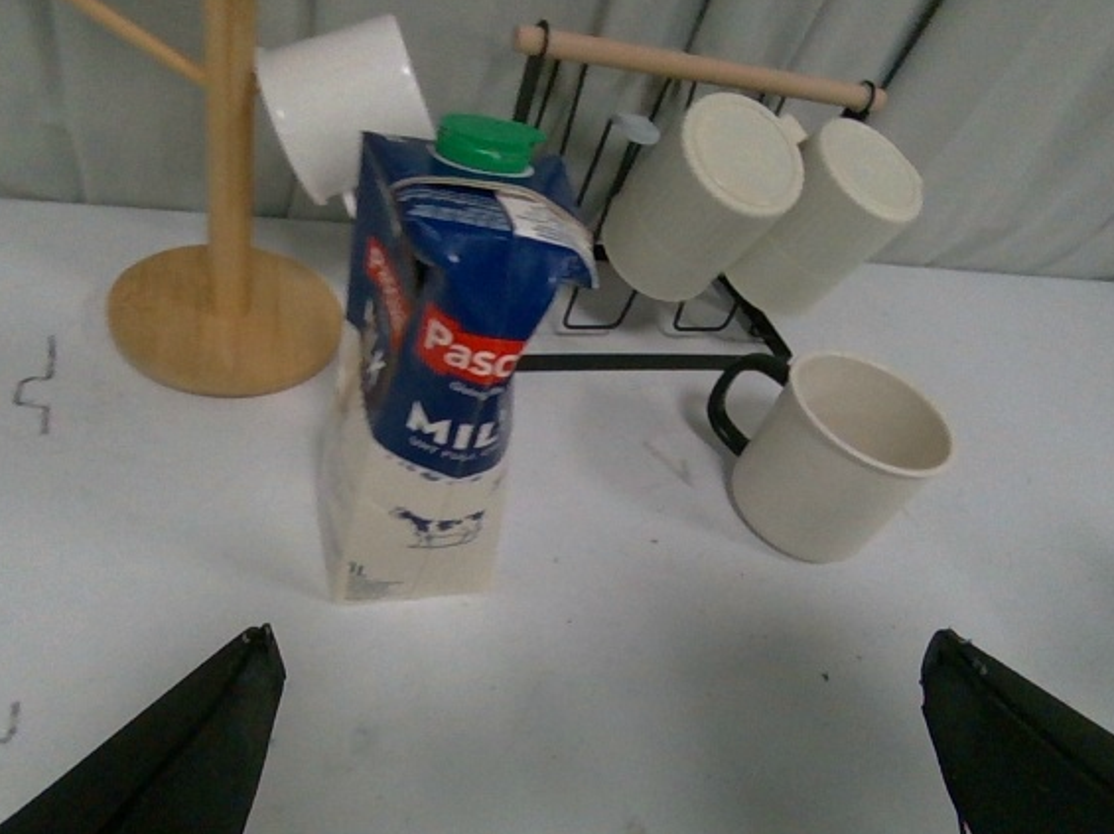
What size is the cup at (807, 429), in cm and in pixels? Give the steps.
Actual size ≈ 11.7 cm
Edge pixels: (739, 357), (890, 518)
Size in the image = √((890 − 739)² + (518 − 357)²) = 221 px
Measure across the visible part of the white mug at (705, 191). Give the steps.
Actual size ≈ 11.6 cm
Edge pixels: (621, 276), (777, 120)
Size in the image = √((777 − 621)² + (276 − 120)²) = 221 px
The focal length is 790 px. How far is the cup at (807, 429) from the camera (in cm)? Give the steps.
Distance from the camera = focal length × actual size ÷ size in the image = 790 × 11.7 ÷ 221 = 41.8 cm
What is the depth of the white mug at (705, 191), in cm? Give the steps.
Distance from the camera = focal length × actual size ÷ size in the image = 790 × 11.6 ÷ 221 = 41.5 cm
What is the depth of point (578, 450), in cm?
45.5
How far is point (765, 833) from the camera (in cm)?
33.1
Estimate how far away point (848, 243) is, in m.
0.436
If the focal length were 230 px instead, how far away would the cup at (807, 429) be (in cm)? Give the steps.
Distance from the camera = focal length × actual size ÷ size in the image = 230 × 11.7 ÷ 221 = 12.2 cm
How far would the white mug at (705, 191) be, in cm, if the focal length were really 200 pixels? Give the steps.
Distance from the camera = focal length × actual size ÷ size in the image = 200 × 11.6 ÷ 221 = 10.5 cm
